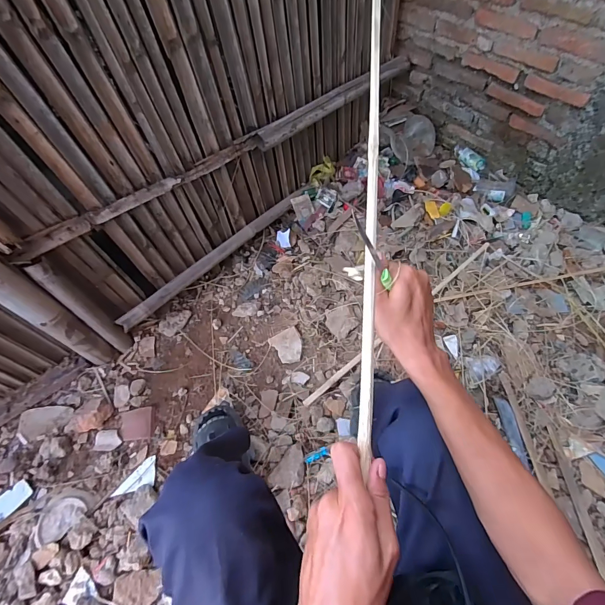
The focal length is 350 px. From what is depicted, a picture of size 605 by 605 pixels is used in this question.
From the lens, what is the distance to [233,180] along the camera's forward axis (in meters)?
1.137

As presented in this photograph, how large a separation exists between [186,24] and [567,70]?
1149 mm

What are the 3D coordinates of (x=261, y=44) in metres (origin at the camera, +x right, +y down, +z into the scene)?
(-0.109, -0.722, 0.944)

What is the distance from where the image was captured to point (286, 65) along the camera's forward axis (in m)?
1.030

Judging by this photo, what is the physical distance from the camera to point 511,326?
1070 mm

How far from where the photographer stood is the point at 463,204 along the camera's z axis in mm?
1302

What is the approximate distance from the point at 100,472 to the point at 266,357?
1.683 ft

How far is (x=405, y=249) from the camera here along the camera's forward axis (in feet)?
4.011

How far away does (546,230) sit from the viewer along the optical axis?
1239 millimetres

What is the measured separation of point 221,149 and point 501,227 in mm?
1049

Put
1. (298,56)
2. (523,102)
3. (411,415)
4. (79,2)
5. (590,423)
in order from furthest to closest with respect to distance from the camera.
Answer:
(523,102)
(298,56)
(590,423)
(79,2)
(411,415)

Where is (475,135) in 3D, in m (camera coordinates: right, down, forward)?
(0.734, -0.711, 1.368)

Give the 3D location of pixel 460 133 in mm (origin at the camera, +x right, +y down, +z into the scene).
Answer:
(693, -740, 1416)

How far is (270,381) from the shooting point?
1.088 metres

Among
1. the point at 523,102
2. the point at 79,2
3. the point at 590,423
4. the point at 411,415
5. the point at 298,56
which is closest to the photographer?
the point at 411,415

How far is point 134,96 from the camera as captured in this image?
0.813m

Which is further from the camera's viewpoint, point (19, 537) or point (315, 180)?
point (315, 180)

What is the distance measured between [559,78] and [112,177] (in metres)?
1.395

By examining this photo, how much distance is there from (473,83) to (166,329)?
1475 millimetres

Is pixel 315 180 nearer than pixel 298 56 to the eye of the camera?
No

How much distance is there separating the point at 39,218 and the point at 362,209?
98.2 cm

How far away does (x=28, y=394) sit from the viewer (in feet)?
3.706

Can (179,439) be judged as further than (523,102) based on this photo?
No
